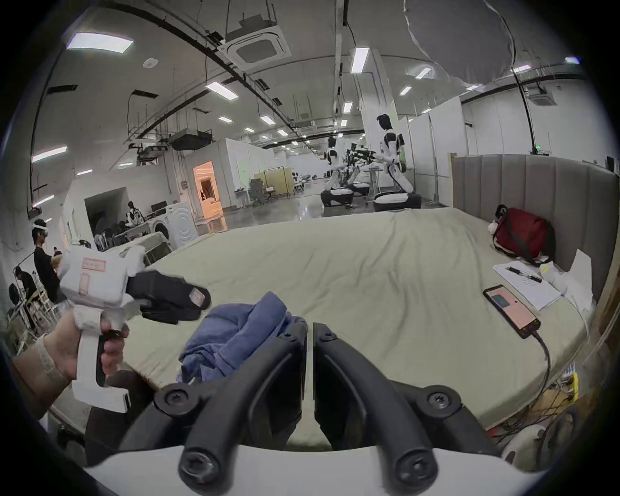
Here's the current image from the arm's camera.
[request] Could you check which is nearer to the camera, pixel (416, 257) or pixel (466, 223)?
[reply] pixel (416, 257)
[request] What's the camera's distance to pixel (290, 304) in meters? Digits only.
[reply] 0.41
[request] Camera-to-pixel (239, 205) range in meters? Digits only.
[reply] 6.93
